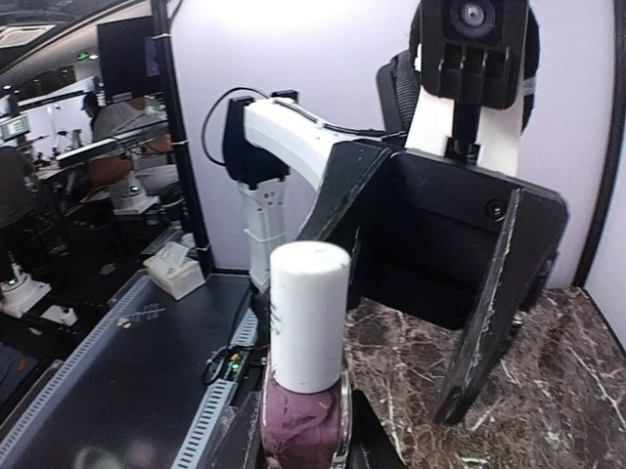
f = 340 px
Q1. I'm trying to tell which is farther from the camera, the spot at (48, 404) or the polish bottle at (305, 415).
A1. the spot at (48, 404)

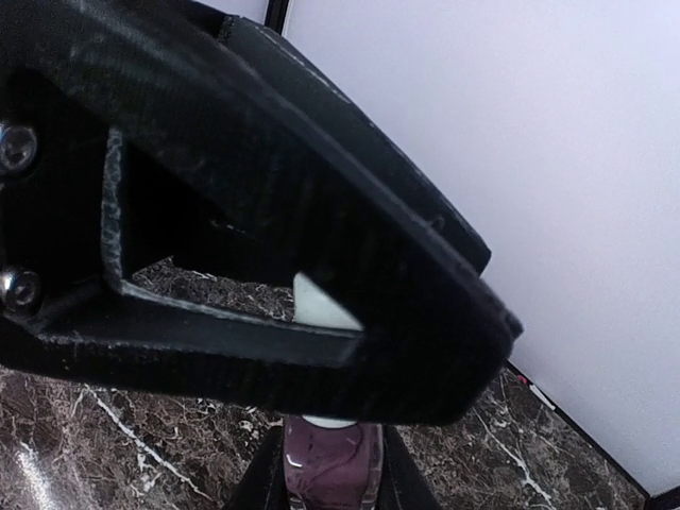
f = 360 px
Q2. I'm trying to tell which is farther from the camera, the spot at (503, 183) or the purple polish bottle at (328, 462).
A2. the spot at (503, 183)

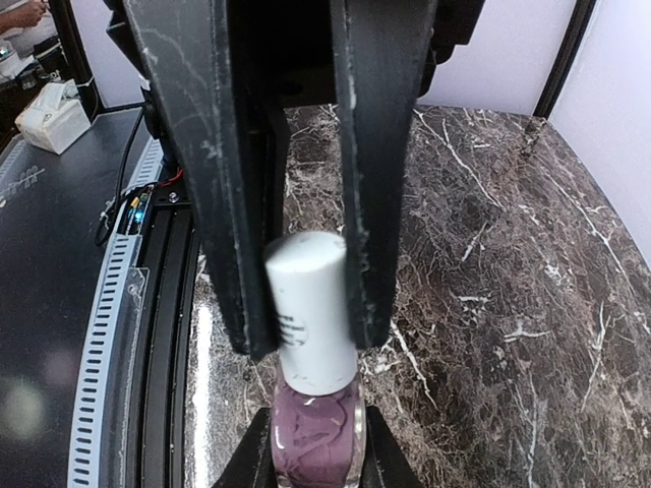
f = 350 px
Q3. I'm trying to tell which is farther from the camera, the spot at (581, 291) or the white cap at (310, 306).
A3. the spot at (581, 291)

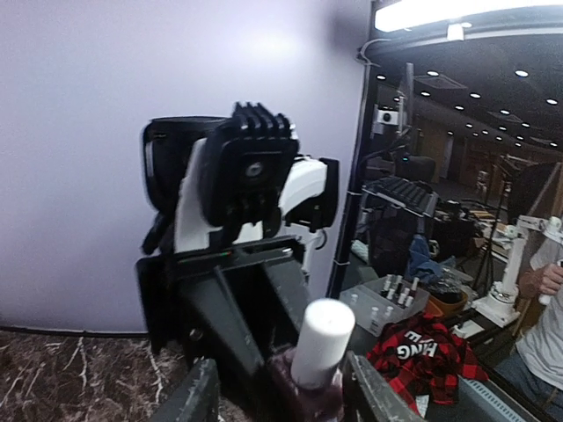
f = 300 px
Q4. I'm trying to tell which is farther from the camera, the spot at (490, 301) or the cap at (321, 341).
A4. the spot at (490, 301)

